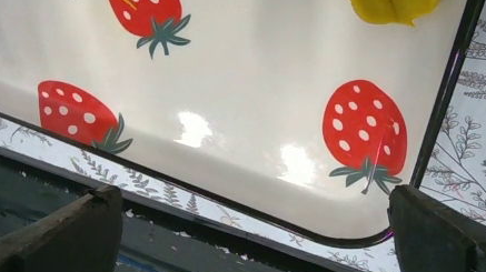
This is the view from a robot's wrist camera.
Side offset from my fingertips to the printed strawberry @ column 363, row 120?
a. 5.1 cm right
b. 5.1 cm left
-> a. 5.1 cm right
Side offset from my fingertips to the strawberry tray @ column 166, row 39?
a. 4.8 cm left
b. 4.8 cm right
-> a. 4.8 cm left
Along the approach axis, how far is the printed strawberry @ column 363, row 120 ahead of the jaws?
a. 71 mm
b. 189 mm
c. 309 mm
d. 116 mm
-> a. 71 mm
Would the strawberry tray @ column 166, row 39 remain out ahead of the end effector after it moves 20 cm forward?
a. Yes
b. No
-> b. No
